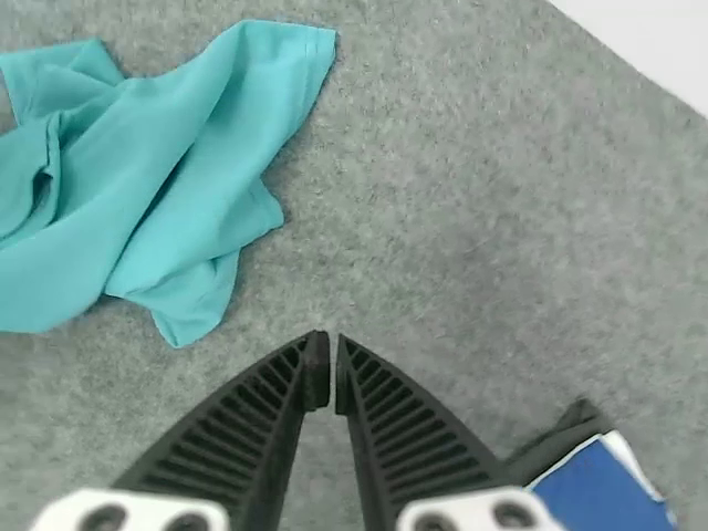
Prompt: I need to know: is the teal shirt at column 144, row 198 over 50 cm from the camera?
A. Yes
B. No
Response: B

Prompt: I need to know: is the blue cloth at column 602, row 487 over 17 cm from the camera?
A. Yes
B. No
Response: A

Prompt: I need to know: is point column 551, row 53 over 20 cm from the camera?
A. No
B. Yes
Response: B

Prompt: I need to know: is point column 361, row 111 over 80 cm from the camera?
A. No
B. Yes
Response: A

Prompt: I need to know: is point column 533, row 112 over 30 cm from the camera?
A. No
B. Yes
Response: B

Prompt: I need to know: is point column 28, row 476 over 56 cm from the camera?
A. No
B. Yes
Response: A

